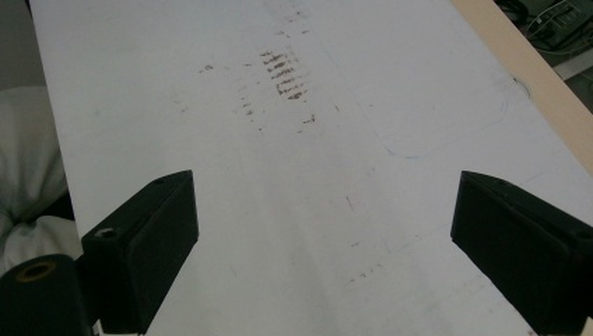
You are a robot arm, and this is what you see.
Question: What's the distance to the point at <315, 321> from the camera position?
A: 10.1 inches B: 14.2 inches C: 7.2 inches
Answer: A

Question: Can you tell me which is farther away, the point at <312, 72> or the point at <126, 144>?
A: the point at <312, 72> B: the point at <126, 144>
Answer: A

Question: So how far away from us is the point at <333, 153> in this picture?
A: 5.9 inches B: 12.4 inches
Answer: B

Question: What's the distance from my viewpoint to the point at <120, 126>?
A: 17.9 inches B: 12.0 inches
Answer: B

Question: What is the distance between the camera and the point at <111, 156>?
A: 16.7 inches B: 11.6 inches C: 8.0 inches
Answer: B

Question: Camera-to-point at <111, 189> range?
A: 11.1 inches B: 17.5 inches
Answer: A

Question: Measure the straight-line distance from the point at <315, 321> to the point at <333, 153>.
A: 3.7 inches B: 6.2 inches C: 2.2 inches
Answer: B

